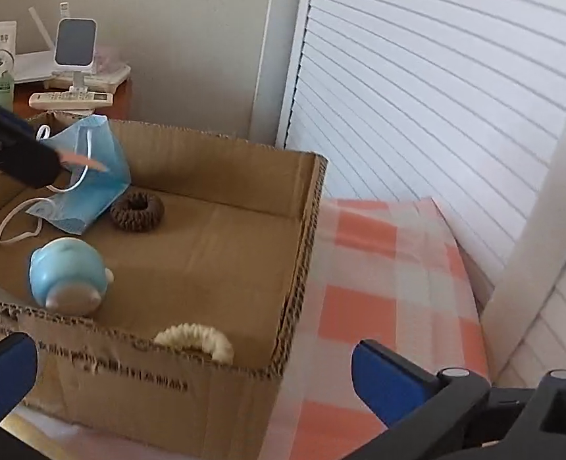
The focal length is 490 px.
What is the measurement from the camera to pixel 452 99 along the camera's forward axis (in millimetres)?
488

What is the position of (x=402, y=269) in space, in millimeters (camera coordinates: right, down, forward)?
(99, 32, 397)

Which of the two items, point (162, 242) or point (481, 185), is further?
point (481, 185)

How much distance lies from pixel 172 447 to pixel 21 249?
18.6 centimetres

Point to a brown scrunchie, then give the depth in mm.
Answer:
[137,212], 353 mm

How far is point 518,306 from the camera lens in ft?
1.123

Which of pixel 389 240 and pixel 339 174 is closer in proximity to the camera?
pixel 389 240

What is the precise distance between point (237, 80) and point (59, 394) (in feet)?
2.957

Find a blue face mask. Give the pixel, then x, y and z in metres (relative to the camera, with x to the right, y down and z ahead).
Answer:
(95, 184), at (-0.146, -0.036, 0.363)

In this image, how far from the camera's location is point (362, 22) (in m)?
0.685

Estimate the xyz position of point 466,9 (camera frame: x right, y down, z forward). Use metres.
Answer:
(0.198, -0.224, 0.449)

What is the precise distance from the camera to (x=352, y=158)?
732 mm

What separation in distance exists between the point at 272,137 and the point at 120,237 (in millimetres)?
768

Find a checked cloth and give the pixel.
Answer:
[391,250]

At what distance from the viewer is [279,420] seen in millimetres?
255

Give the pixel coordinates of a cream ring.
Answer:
[193,340]

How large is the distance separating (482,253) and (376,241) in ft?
0.366

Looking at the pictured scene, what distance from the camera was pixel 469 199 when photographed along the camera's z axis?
0.464m

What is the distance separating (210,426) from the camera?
201 millimetres

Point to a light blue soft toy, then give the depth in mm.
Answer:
[68, 276], 244 mm

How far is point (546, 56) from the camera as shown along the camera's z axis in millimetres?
350

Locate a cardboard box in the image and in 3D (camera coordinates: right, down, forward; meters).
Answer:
[147,388], at (-0.055, 0.067, 0.193)
